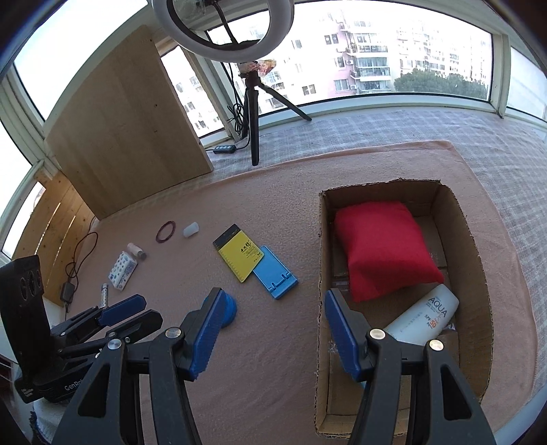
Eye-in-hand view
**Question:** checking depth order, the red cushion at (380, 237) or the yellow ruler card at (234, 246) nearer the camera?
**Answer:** the red cushion

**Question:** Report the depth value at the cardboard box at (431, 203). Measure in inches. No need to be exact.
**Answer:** about 9 inches

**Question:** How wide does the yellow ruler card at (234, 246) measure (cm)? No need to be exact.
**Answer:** about 5 centimetres

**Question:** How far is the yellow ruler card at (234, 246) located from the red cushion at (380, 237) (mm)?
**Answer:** about 210 millimetres

